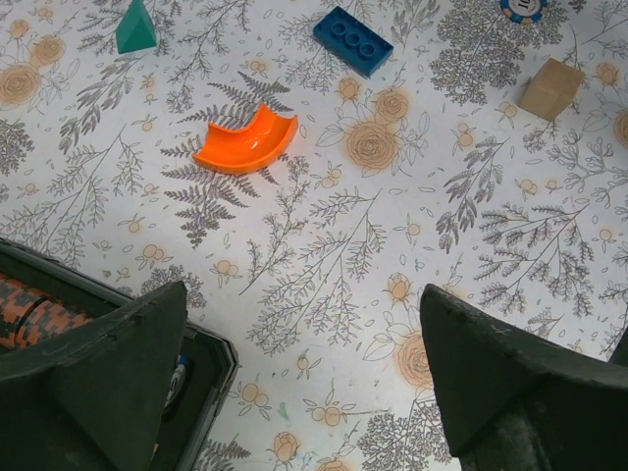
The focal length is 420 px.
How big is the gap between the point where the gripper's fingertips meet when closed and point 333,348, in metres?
0.17

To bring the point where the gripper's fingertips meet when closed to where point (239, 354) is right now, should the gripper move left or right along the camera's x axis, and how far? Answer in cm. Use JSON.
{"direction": "left", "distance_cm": 5.0}

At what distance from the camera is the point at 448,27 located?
375mm

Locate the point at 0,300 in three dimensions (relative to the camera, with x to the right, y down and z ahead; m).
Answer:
(-0.192, 0.040, 0.251)

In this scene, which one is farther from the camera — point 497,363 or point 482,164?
point 482,164

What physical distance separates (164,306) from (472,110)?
1.040 feet

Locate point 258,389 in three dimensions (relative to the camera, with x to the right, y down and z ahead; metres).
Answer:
(-0.040, 0.111, 0.302)

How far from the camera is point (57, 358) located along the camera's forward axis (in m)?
0.08

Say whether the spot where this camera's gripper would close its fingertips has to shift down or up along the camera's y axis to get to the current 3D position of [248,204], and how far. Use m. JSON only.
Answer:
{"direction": "up", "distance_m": 0.045}

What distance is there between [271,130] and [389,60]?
0.12 meters

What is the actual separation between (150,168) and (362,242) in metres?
0.18

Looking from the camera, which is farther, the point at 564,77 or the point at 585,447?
the point at 564,77

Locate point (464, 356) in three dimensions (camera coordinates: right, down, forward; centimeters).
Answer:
(3.8, 3.0, 10.6)

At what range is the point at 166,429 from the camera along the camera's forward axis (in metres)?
0.25

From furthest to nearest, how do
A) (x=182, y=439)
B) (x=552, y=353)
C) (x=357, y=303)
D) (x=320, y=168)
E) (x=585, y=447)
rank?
(x=320, y=168)
(x=357, y=303)
(x=182, y=439)
(x=552, y=353)
(x=585, y=447)

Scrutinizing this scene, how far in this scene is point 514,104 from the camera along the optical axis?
0.36 metres

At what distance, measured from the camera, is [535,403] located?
0.07 metres

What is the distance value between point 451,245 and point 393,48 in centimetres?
18.0

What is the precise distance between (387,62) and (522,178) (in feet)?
0.49

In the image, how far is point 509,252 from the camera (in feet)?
1.07

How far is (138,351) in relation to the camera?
107 mm

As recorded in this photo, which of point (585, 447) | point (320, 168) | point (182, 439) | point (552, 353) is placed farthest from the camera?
point (320, 168)

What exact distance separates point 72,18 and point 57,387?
42.1 cm

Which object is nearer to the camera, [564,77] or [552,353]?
[552,353]

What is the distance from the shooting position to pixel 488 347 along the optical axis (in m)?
0.09

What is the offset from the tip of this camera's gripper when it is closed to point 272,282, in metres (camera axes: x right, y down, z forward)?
(-0.027, 0.015, 0.172)

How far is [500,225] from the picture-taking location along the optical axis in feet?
1.09
